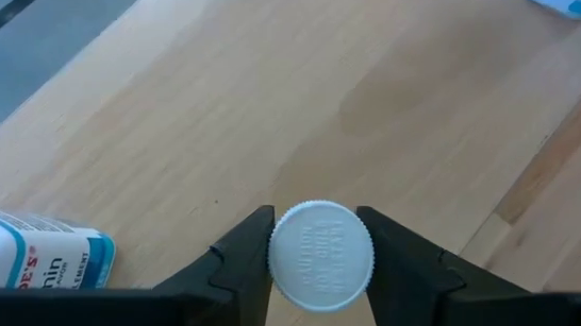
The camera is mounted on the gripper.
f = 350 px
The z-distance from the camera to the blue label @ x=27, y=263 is 4 inches.
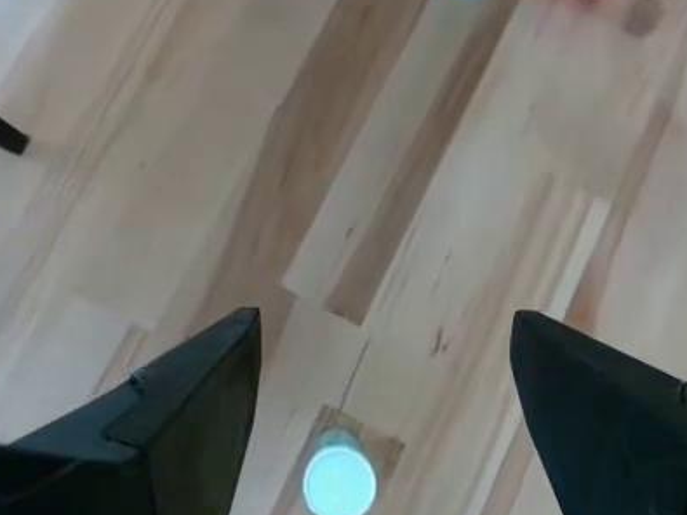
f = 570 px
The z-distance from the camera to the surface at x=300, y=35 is 12 inches.
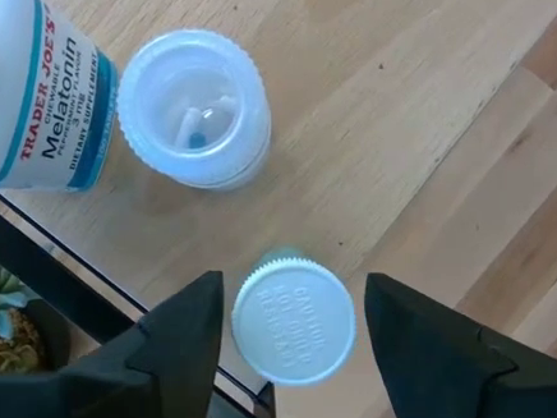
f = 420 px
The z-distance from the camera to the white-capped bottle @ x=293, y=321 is 3 inches.
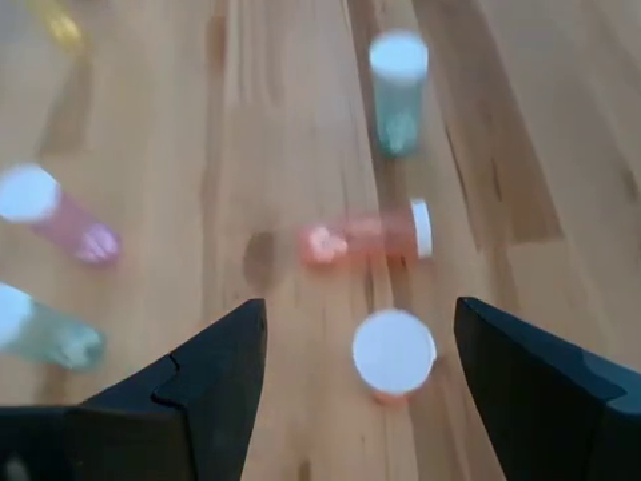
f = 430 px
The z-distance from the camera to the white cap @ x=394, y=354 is 5 inches.
